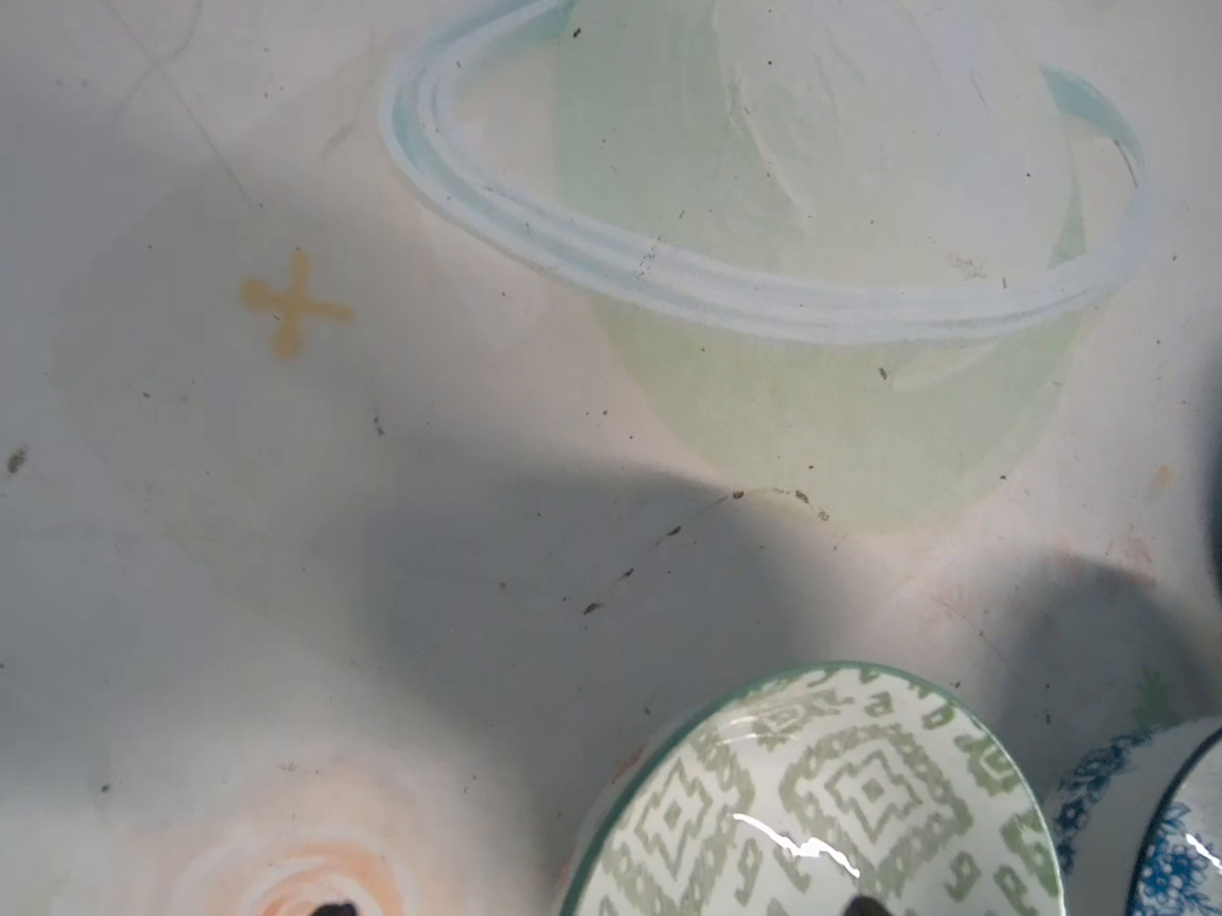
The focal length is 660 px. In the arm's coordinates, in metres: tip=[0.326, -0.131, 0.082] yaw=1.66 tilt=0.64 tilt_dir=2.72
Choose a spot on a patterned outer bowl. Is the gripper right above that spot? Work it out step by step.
Patterned outer bowl: at (842, 787)
Spot straight below the gripper: (493, 779)
Gap right in the picture ≈ 0.073 m
Gap up in the picture ≈ 0.001 m
Picture right, in the arm's axes = (cos(yaw), sin(yaw)) = (cos(1.66), sin(1.66)) = (-0.089, 0.996)
Picture up, in the arm's axes = (-sin(yaw), cos(yaw)) = (-0.996, -0.089)
Move = gap right × picture right + gap up × picture up = 0.073 × (-0.089, 0.996) + 0.001 × (-0.996, -0.089) = (-0.007, 0.073) m
Goal = tip + move = (0.326, -0.131) + (-0.007, 0.073) = (0.319, -0.058) m
Distance to move = √((-0.007)² + 0.073²) = 0.073 m
Lined up (within 0.02 m)? 0.073 ≥ 0.02, so no
